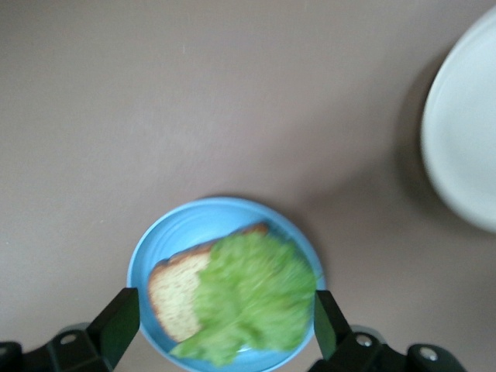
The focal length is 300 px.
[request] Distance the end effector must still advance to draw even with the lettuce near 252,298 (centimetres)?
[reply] Approx. 11 centimetres
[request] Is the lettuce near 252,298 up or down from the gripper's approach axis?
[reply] Down
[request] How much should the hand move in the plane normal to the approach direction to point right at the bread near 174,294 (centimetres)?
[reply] Left 7 centimetres, down 7 centimetres
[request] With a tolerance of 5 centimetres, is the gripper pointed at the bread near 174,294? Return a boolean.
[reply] False
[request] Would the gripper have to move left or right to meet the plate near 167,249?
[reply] Left
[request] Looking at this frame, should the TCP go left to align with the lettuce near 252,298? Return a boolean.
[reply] False
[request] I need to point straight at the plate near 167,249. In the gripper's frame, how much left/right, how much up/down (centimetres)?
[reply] Left 7 centimetres, down 2 centimetres
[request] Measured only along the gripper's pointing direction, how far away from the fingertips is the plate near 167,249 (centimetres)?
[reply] Approx. 14 centimetres
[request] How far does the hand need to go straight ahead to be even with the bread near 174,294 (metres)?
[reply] Approx. 0.14 metres
